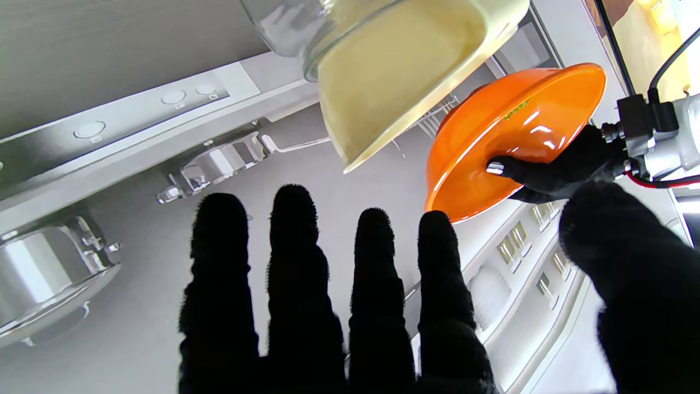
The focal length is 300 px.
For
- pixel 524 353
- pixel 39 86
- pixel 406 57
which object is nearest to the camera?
pixel 406 57

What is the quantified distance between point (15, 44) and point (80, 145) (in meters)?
0.162

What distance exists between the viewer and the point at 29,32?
217 millimetres

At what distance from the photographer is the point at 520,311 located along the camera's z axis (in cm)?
59.0

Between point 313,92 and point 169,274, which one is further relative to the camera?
point 313,92

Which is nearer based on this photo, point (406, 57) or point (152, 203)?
point (406, 57)

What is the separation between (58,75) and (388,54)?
0.337m

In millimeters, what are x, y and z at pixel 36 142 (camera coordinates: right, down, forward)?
(-370, -59, 338)

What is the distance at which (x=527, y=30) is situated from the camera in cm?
89.6

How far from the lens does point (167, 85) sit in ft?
1.321

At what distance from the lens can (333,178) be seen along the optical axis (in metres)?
0.460

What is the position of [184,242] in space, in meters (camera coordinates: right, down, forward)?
(-0.216, 0.061, 0.372)

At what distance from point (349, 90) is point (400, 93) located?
0.025 metres

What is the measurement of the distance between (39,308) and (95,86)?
246 mm

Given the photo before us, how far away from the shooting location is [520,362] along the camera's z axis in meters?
0.567

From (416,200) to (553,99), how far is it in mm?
268

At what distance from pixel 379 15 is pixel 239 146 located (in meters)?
0.337

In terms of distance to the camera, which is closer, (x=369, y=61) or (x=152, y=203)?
(x=369, y=61)

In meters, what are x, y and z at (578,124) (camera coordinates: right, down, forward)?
(0.212, -0.067, 0.285)

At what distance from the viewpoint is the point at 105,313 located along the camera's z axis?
12.97 inches

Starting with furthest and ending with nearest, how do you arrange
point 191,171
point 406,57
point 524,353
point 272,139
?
point 524,353 → point 272,139 → point 191,171 → point 406,57

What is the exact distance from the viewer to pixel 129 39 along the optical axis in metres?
0.282

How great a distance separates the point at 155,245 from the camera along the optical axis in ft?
1.181
